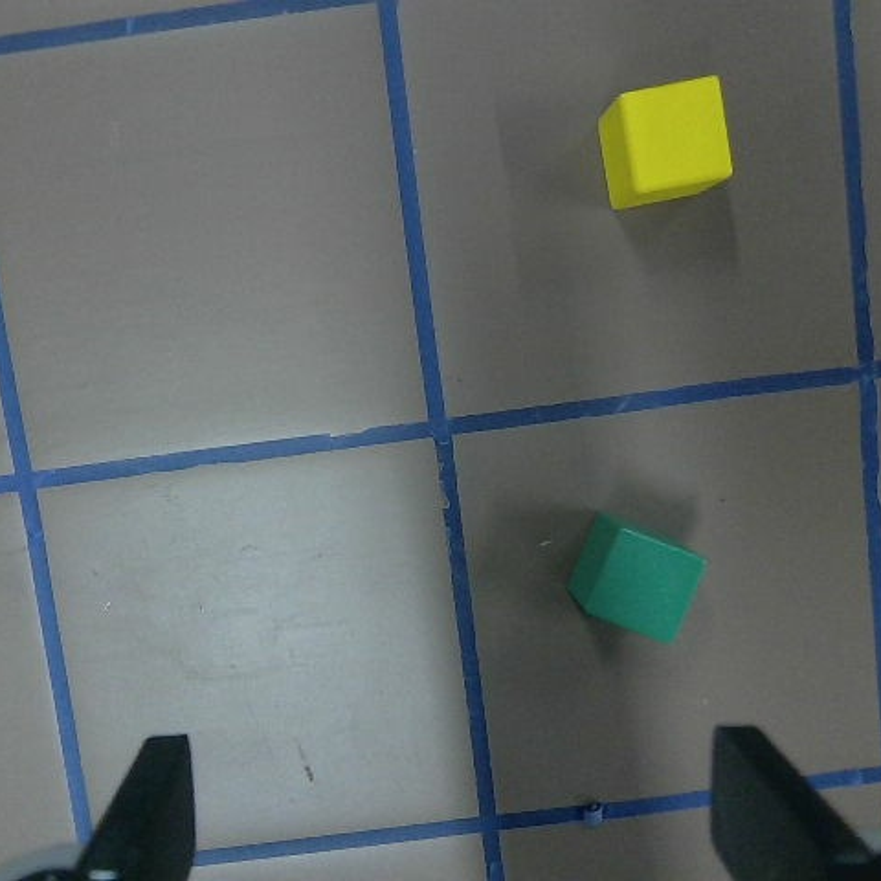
Question: How much approach distance remains between the fingertips and the green cube @ <635, 579>?
[A] 1623 mm
[B] 509 mm
[C] 909 mm
[D] 285 mm
Answer: D

Question: Compared with the jaws, is the green cube @ <635, 579> on the left or the right?
[A] left
[B] right
Answer: B

